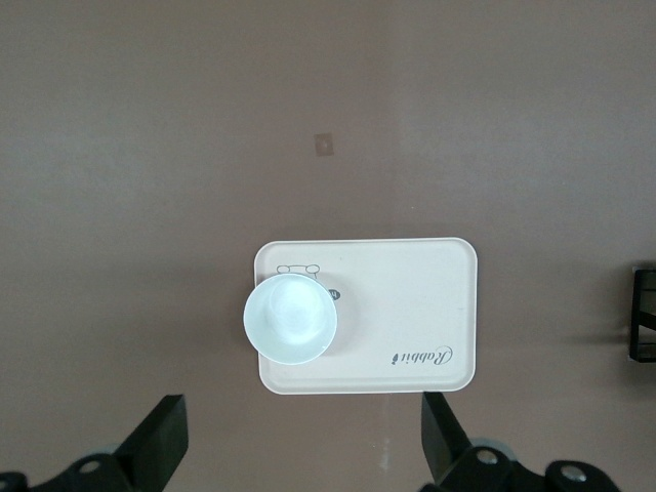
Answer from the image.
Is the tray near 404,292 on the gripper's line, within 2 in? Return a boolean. false
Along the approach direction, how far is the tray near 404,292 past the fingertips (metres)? 0.391
